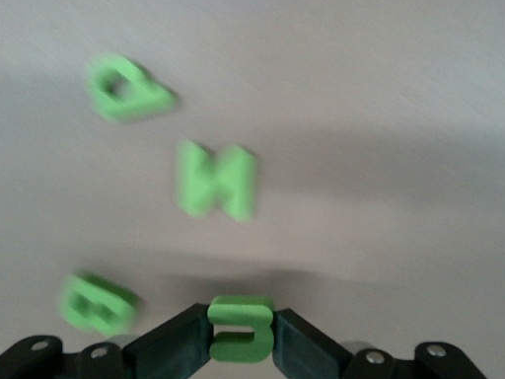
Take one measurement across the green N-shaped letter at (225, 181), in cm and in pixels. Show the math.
Actual size ≈ 3.6 cm
Opposite edges: (177, 177), (255, 184)
Size in pixels = √((255 − 177)² + (184 − 177)²) = 78 px
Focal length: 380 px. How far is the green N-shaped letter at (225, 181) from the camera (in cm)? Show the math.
Distance = focal length × actual size ÷ size in pixels = 380 × 3.6 ÷ 78 = 17.5 cm
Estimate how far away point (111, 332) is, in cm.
18.5
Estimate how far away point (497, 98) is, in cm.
16.6
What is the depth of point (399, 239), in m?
0.179
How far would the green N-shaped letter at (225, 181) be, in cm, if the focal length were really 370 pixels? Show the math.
Distance = focal length × actual size ÷ size in pixels = 370 × 3.6 ÷ 78 = 17.1 cm
